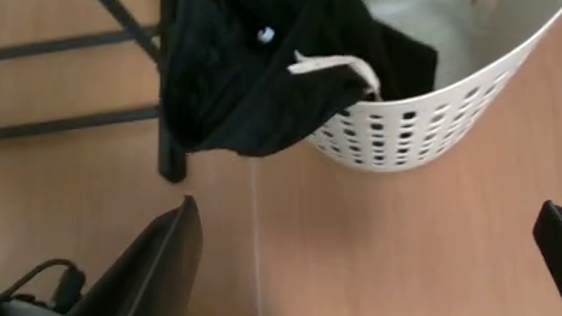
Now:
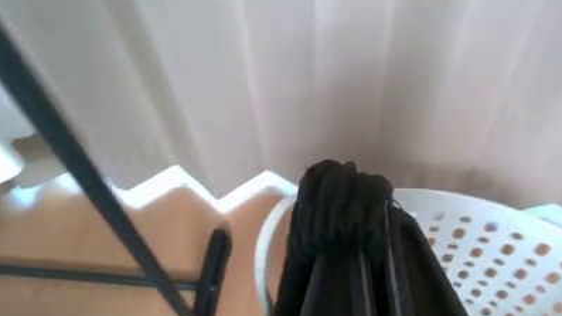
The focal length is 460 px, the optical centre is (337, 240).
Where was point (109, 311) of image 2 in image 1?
[87, 73]
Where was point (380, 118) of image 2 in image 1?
out of view
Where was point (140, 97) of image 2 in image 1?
out of view
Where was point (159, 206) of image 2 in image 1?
out of view
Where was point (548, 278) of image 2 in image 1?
out of view
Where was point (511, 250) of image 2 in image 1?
out of view
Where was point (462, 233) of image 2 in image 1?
out of view
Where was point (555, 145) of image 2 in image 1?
out of view
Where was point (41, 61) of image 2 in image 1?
out of view
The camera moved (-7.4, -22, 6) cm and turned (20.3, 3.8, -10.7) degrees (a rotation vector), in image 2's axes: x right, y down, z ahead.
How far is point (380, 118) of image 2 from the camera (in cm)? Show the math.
Match in image 1: out of view, so can't triangulate
Depth by eye ≈ 75.9 cm
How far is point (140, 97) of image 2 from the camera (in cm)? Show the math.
Match in image 1: out of view, so can't triangulate
Depth by eye ≈ 79.1 cm
